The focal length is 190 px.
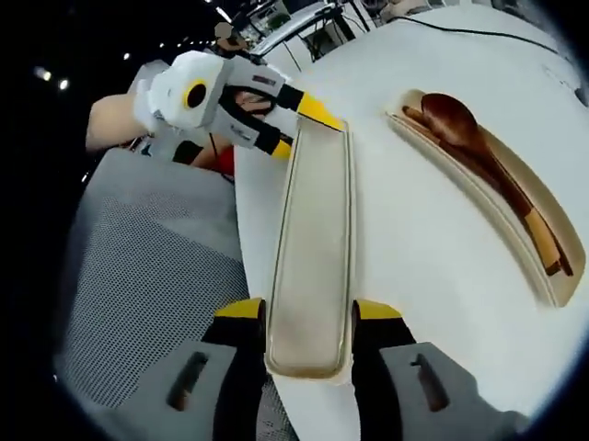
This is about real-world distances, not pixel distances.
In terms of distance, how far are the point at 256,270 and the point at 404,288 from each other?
0.156m

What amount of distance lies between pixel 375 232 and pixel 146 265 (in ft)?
0.817

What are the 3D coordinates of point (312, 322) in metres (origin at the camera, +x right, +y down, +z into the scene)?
(0.005, 0.071, 0.113)

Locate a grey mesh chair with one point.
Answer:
(139,276)

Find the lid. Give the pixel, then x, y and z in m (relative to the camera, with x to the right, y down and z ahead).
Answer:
(313, 239), at (0.006, 0.018, 0.139)

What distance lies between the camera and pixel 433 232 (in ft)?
0.398

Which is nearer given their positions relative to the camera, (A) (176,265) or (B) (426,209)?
(B) (426,209)

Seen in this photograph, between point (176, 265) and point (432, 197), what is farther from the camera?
point (176, 265)

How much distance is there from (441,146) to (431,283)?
114mm

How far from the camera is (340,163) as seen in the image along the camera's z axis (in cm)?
16.8

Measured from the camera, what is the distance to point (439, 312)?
9.6 centimetres

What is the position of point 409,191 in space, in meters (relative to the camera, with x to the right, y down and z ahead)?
(0.086, -0.019, 0.145)

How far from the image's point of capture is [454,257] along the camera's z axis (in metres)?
0.105

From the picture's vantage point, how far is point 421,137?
0.143 metres

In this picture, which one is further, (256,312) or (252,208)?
(252,208)

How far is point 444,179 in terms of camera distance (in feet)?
0.421

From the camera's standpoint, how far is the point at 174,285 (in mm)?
181

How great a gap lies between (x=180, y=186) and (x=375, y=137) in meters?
0.282

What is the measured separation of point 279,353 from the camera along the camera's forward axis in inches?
4.09
